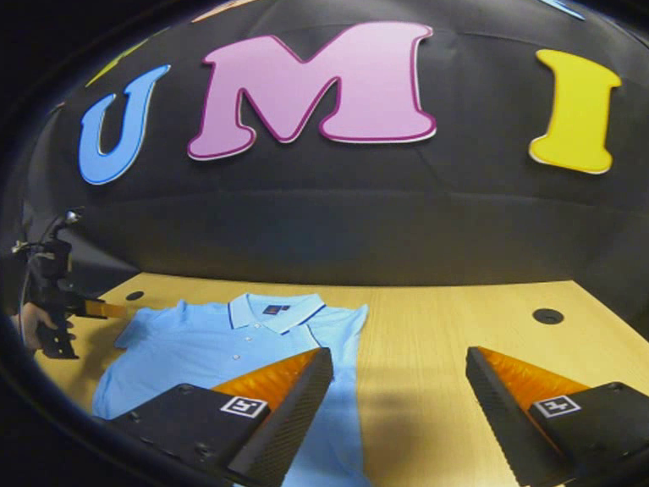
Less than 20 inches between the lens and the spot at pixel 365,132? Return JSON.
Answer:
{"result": true}
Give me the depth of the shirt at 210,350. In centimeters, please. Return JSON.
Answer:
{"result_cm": 33.5}
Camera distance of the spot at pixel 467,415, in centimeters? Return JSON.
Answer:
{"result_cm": 17.3}
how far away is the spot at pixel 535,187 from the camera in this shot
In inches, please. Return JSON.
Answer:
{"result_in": 11.2}
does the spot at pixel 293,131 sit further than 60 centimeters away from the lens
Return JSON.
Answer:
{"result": false}
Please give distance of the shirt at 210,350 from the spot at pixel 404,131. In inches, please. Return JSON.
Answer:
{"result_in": 17.9}
